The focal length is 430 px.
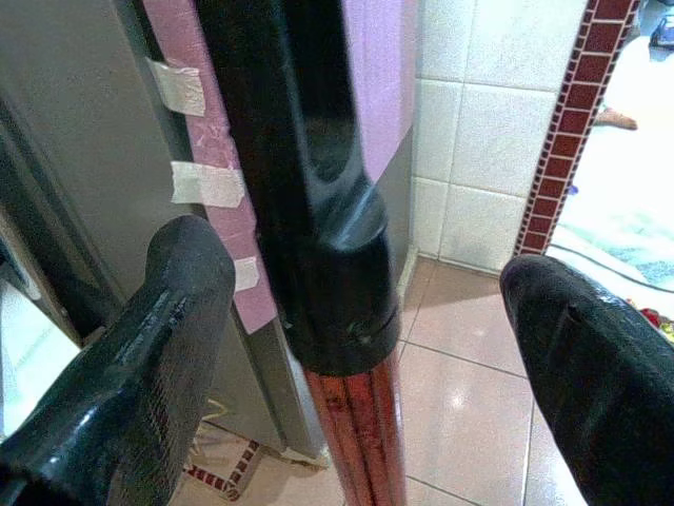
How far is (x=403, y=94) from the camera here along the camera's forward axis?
71.7 cm

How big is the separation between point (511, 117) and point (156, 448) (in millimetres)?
947

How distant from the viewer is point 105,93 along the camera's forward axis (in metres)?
0.338

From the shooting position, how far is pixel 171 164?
1.136 feet

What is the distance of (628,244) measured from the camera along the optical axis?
1227 millimetres

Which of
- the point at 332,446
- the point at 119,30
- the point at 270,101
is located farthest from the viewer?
the point at 119,30

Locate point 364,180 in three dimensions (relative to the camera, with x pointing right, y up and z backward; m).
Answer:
(0.005, 0.013, -0.079)

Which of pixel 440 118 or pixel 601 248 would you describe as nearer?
pixel 440 118

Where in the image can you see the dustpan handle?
(337, 244)

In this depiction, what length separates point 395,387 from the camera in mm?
112

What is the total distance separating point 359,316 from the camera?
8.6 centimetres

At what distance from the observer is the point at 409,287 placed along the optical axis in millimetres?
1110

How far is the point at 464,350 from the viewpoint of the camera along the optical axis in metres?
0.986

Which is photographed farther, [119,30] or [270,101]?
[119,30]

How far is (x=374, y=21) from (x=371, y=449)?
530mm

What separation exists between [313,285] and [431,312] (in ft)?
3.382

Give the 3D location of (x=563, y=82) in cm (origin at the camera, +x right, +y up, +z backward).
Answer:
(41.8, 31.5, -79.5)
